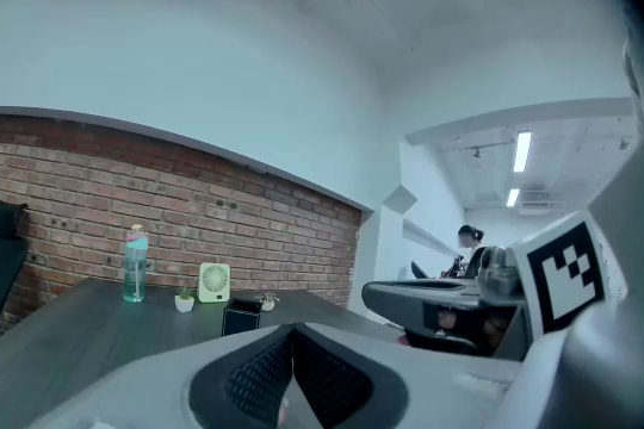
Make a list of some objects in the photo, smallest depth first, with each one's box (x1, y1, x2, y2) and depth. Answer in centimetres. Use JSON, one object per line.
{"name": "black box", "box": [222, 298, 261, 336], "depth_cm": 41.0}
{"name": "teal water bottle", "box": [123, 224, 148, 303], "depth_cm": 50.8}
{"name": "small potted plant", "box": [175, 287, 194, 312], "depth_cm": 56.3}
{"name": "small potted plant", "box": [256, 292, 279, 312], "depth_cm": 71.3}
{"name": "green square fan", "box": [198, 263, 230, 303], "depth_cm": 72.9}

